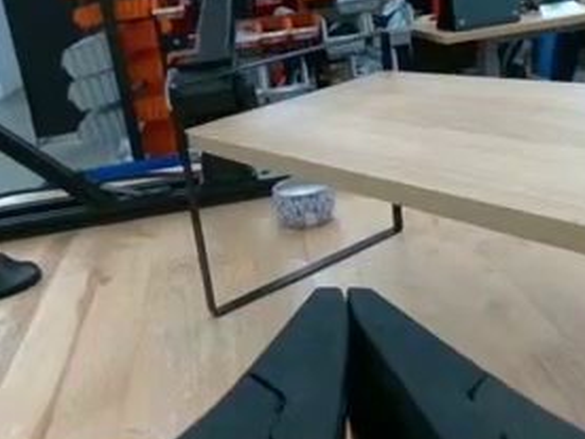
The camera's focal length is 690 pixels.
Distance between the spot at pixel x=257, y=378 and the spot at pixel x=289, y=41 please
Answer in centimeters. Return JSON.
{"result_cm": 229}
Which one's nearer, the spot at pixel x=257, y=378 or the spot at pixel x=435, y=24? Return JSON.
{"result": "spot at pixel x=257, y=378"}
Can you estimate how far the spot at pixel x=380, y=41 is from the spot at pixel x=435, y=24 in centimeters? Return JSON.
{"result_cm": 23}
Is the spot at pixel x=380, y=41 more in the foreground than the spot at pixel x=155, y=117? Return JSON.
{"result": true}
